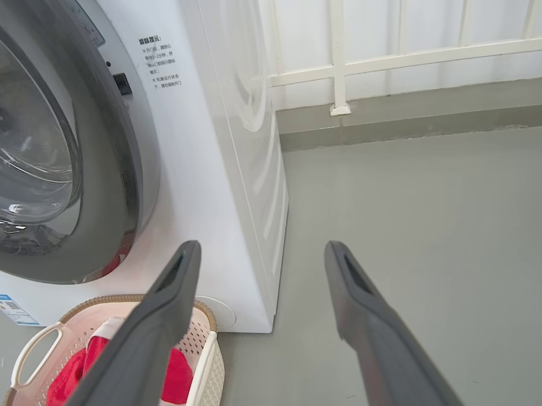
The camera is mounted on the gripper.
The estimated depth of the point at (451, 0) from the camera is 1078 mm.
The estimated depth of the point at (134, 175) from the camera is 340 mm.
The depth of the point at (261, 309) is 530 mm.
